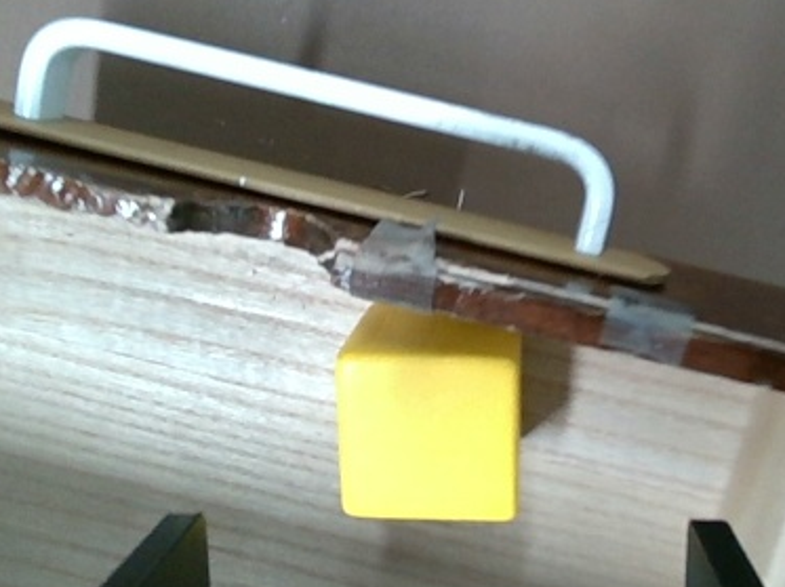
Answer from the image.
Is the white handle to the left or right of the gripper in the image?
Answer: left
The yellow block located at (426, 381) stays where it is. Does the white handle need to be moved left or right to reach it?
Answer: right
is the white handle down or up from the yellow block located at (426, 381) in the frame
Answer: up
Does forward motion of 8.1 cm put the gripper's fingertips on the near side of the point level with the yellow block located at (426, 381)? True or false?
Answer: false
